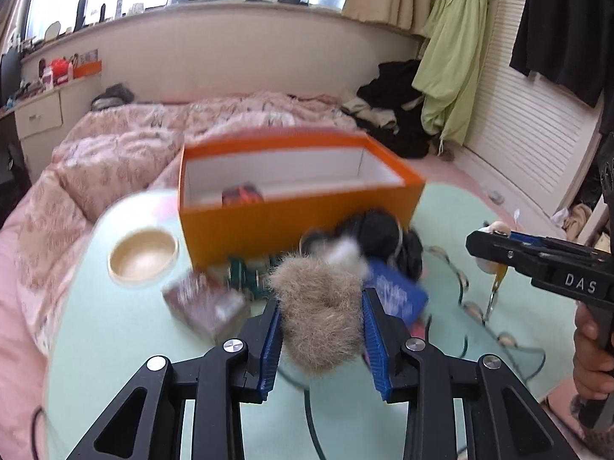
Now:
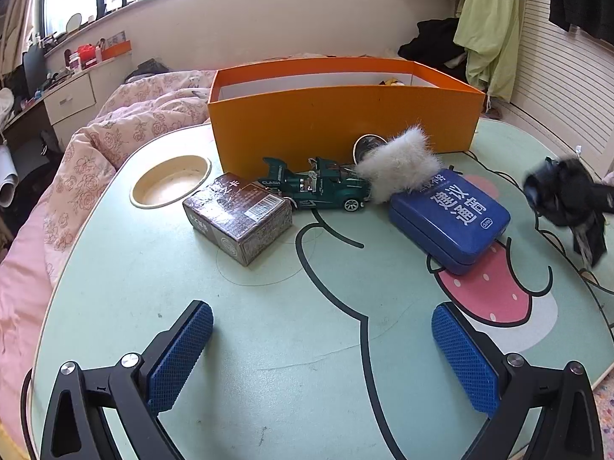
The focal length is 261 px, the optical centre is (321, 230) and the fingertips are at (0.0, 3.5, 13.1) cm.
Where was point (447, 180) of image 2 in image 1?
[376, 274]
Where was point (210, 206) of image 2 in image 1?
[186, 300]
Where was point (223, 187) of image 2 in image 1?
[195, 285]
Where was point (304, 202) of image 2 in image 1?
[260, 295]
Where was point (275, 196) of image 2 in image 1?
[237, 297]
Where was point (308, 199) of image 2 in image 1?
[263, 293]
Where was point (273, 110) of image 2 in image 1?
[234, 218]
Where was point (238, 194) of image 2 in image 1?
[207, 292]
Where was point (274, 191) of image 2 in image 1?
[235, 287]
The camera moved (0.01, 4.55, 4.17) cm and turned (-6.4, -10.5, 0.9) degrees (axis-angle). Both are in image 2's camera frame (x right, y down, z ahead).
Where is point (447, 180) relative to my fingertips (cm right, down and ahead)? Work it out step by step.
Match in image 1: (376, 274)
Lens distortion: too large to triangulate
Depth ~ 15.7 cm
Right of the camera ~ 8.4 cm
Down from the camera ~ -3.3 cm
Offset = (right, down, depth) - fingertips = (8.4, -3.3, 15.7) - (0.0, 3.5, 13.1) = (8.4, -6.8, 2.6) cm
Between the fingers? no
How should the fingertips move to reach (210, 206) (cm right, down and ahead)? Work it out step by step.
Match in image 1: (186, 300)
Lens distortion: too large to triangulate
Depth ~ 13.8 cm
Right of the camera ~ -6.3 cm
Down from the camera ~ -1.3 cm
Offset = (right, down, depth) - fingertips = (-6.3, -1.3, 13.8) - (0.0, 3.5, 13.1) = (-6.3, -4.8, 0.7) cm
Between the fingers? no
